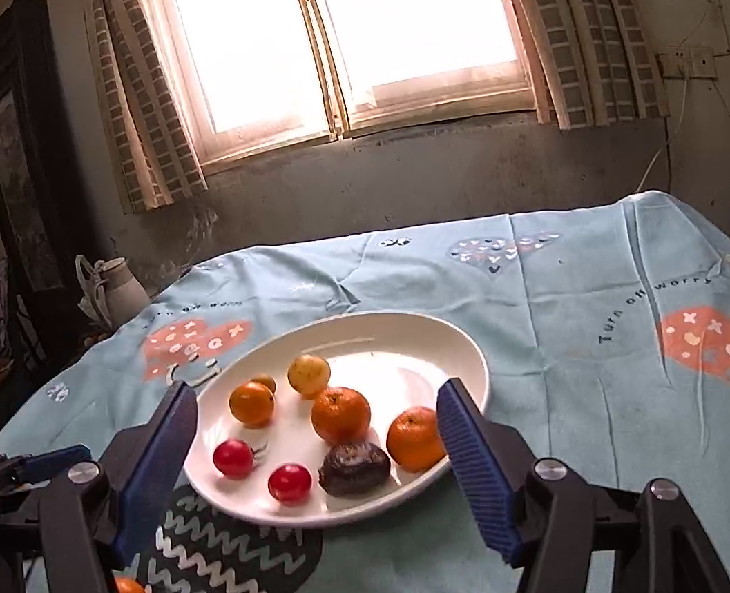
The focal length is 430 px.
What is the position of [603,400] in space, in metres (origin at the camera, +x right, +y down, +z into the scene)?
(0.179, 0.077, 0.273)

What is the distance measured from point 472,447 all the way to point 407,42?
1147mm

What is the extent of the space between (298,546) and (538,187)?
1.063 meters

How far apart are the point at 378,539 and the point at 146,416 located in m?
0.282

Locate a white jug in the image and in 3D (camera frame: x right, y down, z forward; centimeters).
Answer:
(118, 286), at (-66.3, -2.1, 101.1)

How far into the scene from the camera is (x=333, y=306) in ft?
1.704

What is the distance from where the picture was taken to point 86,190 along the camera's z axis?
4.638 ft

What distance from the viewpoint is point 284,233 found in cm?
130.6

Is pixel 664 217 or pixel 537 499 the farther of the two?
pixel 664 217

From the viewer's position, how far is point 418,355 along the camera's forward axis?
0.389m

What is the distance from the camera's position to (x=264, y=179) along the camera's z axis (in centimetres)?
124.0

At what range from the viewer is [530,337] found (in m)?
0.370

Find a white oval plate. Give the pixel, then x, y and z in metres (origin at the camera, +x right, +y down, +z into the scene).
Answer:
(457, 344), at (0.081, 0.042, 0.362)

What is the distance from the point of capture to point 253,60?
1.141 metres

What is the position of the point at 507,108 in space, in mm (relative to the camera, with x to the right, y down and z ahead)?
(374, -471, 969)

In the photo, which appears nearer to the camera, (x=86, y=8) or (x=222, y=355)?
(x=222, y=355)

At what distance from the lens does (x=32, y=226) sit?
4.368 ft

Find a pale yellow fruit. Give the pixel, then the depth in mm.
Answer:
(309, 373), 367 mm

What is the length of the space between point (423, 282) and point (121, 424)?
0.388m

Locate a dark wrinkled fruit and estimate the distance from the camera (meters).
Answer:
[355, 468], 0.259 meters
